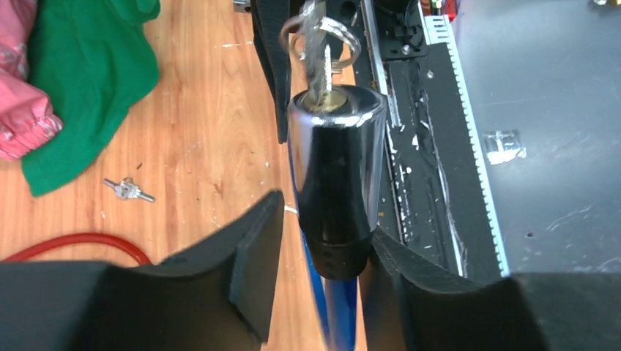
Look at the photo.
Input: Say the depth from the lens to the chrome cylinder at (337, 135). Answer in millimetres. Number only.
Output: 85
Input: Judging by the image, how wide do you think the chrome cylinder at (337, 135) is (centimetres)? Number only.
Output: 2.7
